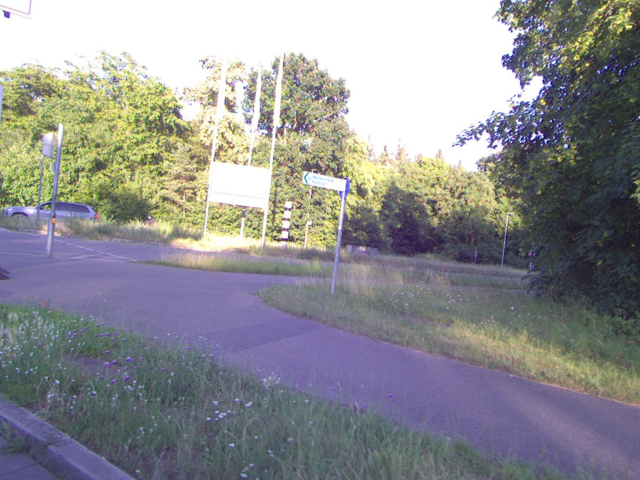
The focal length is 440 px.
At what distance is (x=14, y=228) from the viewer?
781 inches

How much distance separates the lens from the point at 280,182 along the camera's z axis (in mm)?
46693

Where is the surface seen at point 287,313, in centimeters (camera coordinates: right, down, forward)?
(-57, 126, 787)

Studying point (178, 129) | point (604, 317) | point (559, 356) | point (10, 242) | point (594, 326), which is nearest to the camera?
point (559, 356)

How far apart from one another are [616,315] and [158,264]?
12295mm

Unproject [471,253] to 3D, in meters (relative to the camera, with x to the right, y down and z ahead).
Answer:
(21.99, 1.86, 62.90)

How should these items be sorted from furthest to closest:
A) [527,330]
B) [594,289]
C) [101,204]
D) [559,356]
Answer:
[101,204]
[594,289]
[527,330]
[559,356]

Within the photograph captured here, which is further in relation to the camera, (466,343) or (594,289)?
(594,289)

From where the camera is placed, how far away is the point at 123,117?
54179 millimetres

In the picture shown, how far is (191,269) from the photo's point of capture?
539 inches

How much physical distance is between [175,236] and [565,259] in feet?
60.4

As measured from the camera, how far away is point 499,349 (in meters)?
6.31

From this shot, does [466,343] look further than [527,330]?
No

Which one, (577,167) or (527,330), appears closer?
(527,330)

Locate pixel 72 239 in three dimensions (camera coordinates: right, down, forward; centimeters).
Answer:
(-1051, 0, 1943)

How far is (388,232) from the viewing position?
5957cm

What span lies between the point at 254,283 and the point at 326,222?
129 feet

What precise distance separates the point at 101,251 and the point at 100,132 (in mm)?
32071

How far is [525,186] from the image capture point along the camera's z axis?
8.86 m

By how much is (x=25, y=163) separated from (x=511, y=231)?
6446cm

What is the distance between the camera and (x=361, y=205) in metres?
59.5

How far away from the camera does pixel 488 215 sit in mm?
69153

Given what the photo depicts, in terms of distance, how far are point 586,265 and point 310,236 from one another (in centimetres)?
4033
